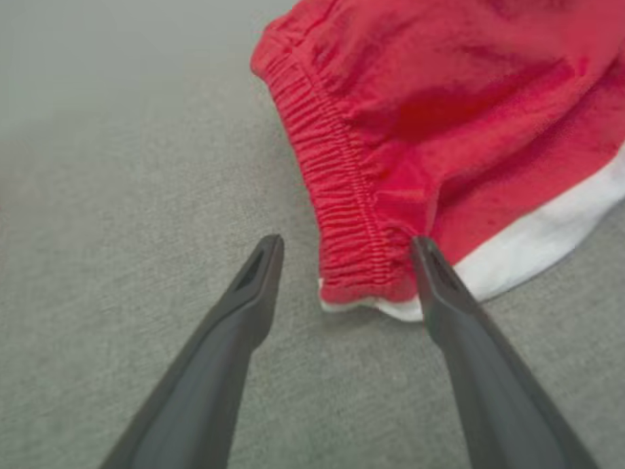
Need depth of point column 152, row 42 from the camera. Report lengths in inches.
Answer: I'd say 16.1 in.
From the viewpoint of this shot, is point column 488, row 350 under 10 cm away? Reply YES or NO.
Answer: YES
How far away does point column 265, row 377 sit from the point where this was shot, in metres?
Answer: It's roughly 0.119 m from the lens.
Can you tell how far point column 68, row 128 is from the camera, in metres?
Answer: It's 0.282 m away.
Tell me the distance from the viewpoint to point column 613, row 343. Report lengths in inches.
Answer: It's about 3.7 in away.
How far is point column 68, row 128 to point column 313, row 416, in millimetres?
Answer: Around 297 mm.
